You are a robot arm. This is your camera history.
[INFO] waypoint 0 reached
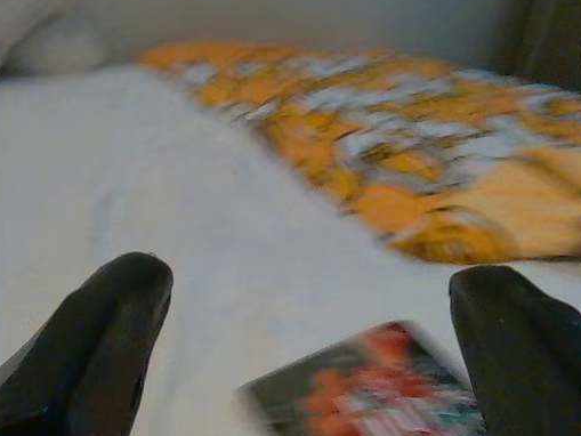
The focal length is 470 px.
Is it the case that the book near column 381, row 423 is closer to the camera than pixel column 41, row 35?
Yes

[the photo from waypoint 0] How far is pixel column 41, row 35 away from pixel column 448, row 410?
0.994 m

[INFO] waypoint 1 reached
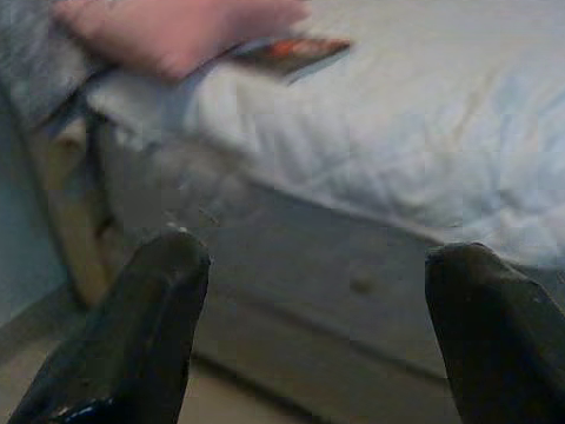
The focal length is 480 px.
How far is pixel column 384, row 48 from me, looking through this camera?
0.826 m

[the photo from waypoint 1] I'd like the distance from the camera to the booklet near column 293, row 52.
0.813 m

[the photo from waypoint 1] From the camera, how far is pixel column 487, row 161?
0.516 m

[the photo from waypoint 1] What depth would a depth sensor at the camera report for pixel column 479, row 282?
0.081 m

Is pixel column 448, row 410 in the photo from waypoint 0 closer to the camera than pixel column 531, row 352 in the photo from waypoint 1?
No

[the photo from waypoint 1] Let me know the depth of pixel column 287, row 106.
0.646 m

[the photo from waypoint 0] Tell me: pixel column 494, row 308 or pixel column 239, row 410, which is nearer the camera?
Pixel column 494, row 308

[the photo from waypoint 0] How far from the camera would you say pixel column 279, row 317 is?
0.370 m

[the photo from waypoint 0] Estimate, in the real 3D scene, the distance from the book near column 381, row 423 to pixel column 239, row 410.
0.090 m

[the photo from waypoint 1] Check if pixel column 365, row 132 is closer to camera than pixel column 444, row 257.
No

